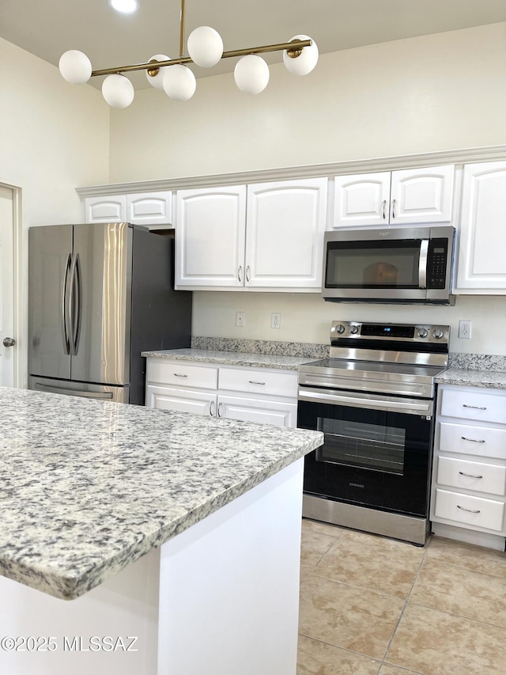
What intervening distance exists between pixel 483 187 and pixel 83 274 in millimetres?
2446

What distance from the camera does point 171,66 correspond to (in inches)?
70.5

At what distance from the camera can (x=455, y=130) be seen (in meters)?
3.04

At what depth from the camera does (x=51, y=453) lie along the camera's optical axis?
3.34ft

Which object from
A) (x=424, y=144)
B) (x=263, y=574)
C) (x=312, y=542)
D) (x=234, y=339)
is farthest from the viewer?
(x=234, y=339)

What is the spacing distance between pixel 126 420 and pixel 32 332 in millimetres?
2493

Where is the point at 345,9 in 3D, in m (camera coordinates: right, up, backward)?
(0.53, 1.85, -2.84)

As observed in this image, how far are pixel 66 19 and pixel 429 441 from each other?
10.6 feet

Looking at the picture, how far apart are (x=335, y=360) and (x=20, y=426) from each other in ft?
7.40

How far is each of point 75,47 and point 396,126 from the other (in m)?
2.19

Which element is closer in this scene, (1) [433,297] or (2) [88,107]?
(1) [433,297]

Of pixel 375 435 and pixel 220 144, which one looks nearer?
pixel 375 435

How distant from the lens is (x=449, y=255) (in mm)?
2680

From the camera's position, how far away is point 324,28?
3.03m

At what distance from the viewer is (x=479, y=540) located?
262cm

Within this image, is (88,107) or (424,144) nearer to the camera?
(424,144)

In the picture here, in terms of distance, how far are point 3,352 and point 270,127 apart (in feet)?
7.99

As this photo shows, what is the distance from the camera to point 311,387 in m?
2.84

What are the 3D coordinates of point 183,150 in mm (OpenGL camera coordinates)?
(-533, 1437, -3865)

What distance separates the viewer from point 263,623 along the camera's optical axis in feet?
3.65

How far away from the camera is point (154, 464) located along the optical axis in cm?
96

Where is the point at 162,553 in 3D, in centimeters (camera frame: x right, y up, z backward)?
(-14, -33, -76)

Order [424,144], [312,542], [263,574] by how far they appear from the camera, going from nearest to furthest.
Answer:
[263,574] → [312,542] → [424,144]
